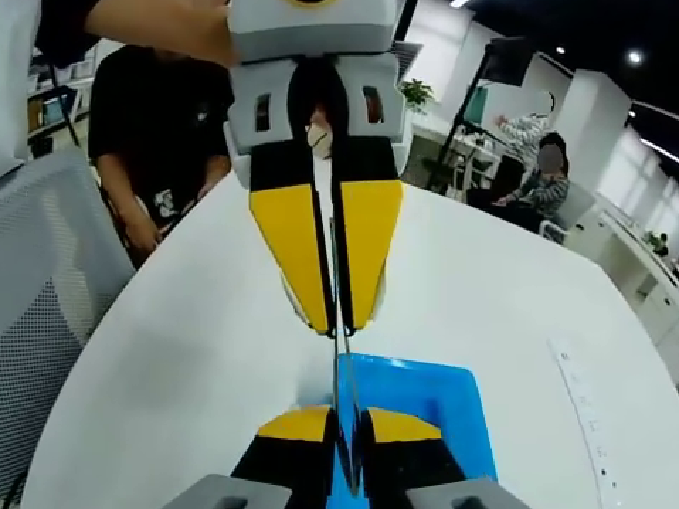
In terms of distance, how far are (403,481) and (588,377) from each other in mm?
483

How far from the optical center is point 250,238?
15.01 inches

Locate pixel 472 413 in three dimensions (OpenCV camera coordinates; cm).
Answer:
(10.7, 12.7, 20.0)

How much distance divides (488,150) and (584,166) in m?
2.41

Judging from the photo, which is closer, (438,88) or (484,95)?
(484,95)

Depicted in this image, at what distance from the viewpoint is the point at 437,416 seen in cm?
23.5

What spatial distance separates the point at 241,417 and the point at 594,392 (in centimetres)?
48.8

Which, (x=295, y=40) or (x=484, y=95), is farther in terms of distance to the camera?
(x=484, y=95)

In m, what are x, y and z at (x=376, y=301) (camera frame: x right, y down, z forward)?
(0.011, 0.014, 0.091)

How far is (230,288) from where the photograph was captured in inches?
11.98

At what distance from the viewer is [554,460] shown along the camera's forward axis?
206mm

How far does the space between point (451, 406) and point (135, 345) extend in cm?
28.9

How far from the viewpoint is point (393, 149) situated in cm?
10.9

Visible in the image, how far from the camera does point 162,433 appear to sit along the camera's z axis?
0.544 ft

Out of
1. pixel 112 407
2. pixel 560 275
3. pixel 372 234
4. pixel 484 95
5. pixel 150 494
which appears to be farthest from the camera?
pixel 484 95

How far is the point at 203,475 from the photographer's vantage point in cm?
15.2

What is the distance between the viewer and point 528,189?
1.75 metres
